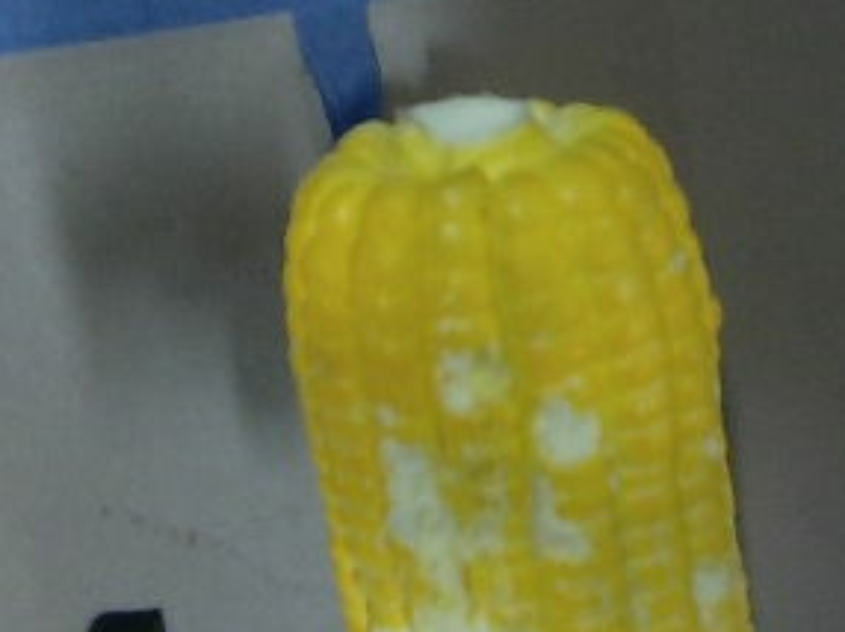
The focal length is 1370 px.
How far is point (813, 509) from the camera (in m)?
0.200
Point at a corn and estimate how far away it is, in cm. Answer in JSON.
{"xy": [503, 311], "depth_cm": 13.9}
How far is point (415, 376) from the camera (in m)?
0.140
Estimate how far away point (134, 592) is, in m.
0.198
